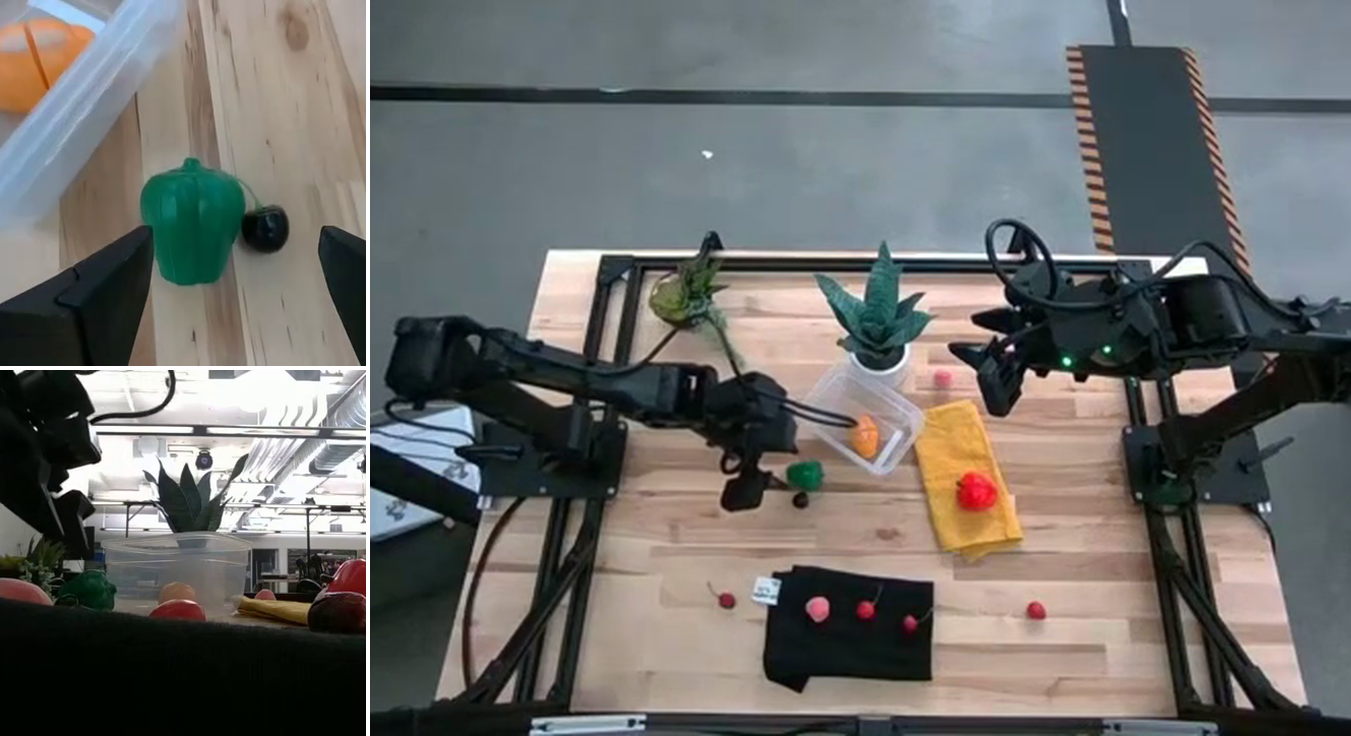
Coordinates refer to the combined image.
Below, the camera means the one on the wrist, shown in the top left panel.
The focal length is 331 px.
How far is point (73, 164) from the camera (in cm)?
17.4
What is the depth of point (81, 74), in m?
0.12
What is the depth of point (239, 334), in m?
0.17
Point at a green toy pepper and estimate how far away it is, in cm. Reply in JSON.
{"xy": [192, 233], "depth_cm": 14.1}
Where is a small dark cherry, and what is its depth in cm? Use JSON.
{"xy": [264, 229], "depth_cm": 16.7}
